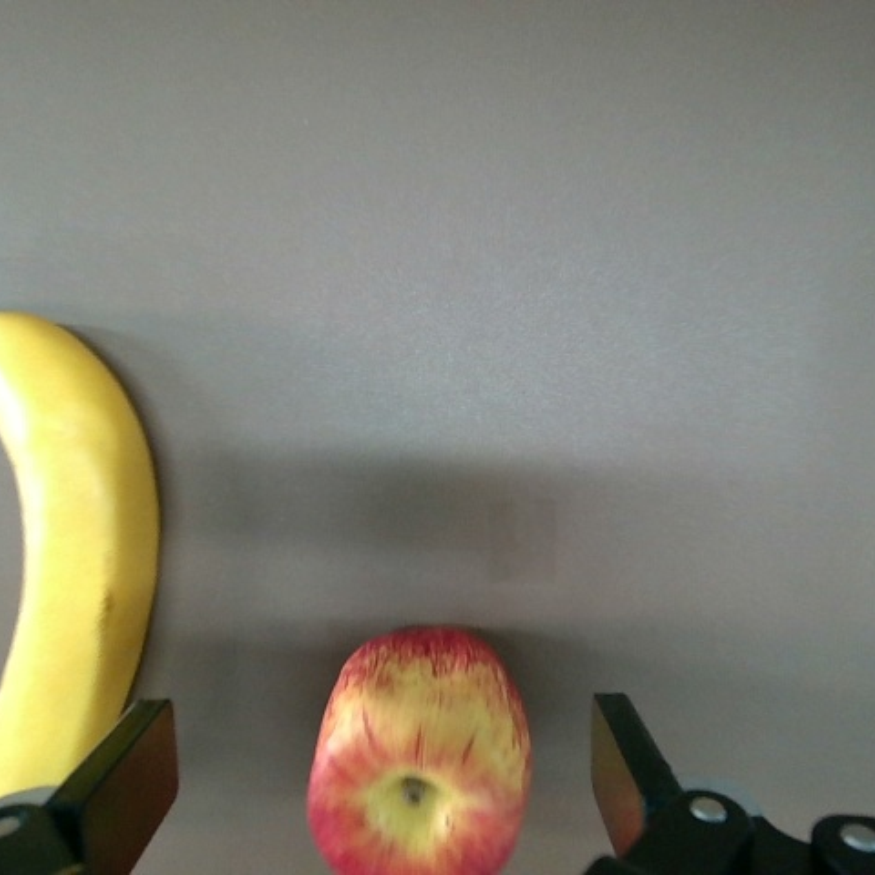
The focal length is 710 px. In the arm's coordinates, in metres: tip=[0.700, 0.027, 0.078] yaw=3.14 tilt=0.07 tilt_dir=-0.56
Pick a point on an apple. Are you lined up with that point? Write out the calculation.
Apple: at (418, 759)
Where the gripper would land: (410, 634)
Offset right in the image ~ 0.004 m
Offset up in the image ~ -0.027 m
Image right, in the arm's axes = (cos(yaw), sin(yaw)) = (cos(3.14), sin(3.14)) = (-1.000, 0.002)
Image up, in the arm's axes = (-sin(yaw), cos(yaw)) = (-0.002, -1.000)
Move = offset right * image right + offset up * image up = 0.004 * (-1.000, 0.002) + (-0.027) * (-0.002, -1.000) = (-0.004, 0.027) m
New position = tip + move = (0.700, 0.027) + (-0.004, 0.027) = (0.696, 0.054) m
Distance to move = sqrt((-0.004)**2 + 0.027**2) = 0.027 m
Lined up (within 0.02 m)? 0.027 >= 0.02, so no
